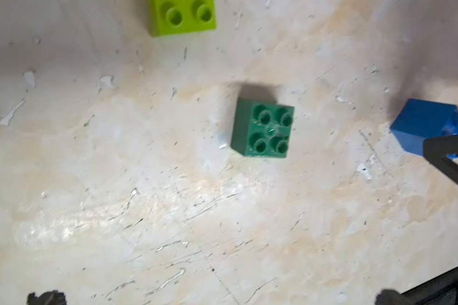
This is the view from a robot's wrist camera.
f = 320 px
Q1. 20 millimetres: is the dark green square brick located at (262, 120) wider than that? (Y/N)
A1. Y.

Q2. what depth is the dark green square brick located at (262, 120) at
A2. About 195 millimetres.

